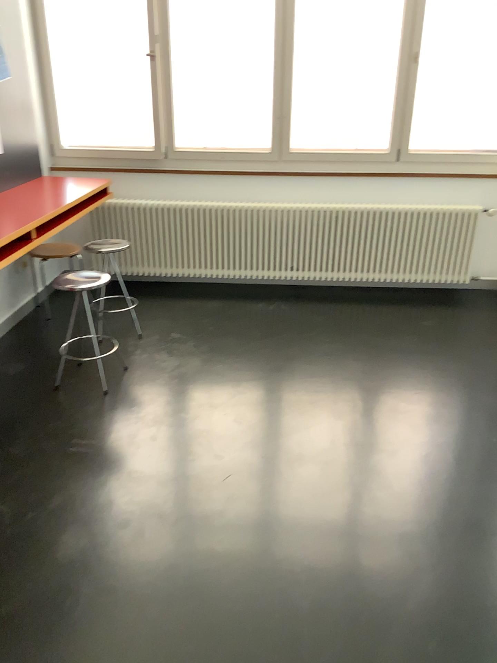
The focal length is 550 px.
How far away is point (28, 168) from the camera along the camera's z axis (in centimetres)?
367

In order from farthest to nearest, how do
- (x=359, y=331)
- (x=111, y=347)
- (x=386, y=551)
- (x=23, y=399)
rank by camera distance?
(x=359, y=331) > (x=111, y=347) > (x=23, y=399) > (x=386, y=551)

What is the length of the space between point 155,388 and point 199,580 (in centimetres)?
132

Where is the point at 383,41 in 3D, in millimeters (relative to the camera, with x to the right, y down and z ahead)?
(990, -2063, 4016)

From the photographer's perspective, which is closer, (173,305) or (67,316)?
(67,316)

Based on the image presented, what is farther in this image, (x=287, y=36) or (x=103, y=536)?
(x=287, y=36)

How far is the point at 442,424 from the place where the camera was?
2.72 m

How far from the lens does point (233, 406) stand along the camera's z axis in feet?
9.39

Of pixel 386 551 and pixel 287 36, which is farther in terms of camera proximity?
pixel 287 36

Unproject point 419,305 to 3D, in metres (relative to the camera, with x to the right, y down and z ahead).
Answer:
(1.29, -0.14, 4.12)

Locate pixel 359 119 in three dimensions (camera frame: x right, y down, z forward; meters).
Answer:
(0.86, -1.57, 4.21)

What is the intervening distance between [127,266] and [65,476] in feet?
8.12

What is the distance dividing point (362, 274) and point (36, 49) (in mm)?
2890

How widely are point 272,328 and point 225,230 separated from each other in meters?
1.03

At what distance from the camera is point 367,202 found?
4.21 meters

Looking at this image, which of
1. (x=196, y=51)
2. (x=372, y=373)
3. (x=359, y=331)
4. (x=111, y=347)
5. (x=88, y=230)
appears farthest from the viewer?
(x=88, y=230)

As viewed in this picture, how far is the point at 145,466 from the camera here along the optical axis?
2.39 metres

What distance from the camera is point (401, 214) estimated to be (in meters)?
4.20

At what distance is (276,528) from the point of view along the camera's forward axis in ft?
6.80

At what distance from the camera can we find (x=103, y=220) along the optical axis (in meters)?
4.34

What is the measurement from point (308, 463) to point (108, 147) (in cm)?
311

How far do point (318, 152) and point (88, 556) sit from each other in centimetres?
332

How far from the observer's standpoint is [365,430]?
8.75 feet
